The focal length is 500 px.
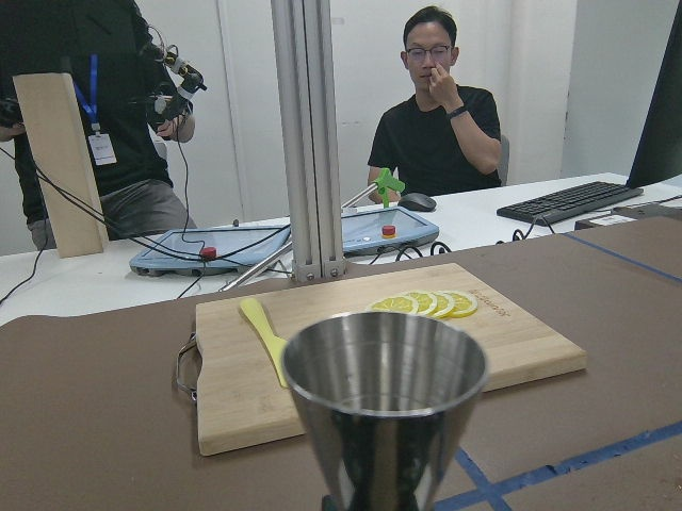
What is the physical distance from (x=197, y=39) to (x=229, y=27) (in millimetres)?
158

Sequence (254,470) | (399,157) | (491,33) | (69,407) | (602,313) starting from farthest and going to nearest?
(491,33) → (399,157) → (602,313) → (69,407) → (254,470)

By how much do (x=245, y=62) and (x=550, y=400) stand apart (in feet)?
7.543

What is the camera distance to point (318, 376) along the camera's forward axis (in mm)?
137

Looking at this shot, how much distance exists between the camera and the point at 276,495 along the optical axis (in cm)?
32.4

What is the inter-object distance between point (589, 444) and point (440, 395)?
0.276 metres

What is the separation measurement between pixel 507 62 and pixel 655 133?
1.760 m

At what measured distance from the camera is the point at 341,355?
142 millimetres

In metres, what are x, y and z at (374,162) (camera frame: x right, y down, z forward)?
(0.130, -0.380, 1.962)

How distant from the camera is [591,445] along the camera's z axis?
0.351 meters

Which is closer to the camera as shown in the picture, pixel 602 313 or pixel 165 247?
pixel 602 313

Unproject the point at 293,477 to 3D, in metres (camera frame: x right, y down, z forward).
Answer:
(-0.033, 0.150, 0.338)

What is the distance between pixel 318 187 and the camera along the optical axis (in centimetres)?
60.8

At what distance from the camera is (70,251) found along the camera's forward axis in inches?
44.63

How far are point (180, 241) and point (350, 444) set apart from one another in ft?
3.481

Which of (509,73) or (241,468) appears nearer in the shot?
(241,468)

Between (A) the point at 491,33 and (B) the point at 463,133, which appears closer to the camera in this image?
(B) the point at 463,133

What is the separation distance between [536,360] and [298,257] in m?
0.315

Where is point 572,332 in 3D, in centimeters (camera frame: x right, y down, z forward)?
(23.2, 7.5, 49.7)

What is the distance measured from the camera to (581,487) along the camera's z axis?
31.6cm

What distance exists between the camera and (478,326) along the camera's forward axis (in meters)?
0.485

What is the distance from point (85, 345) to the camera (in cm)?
52.7

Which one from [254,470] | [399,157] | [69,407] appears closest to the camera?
[254,470]
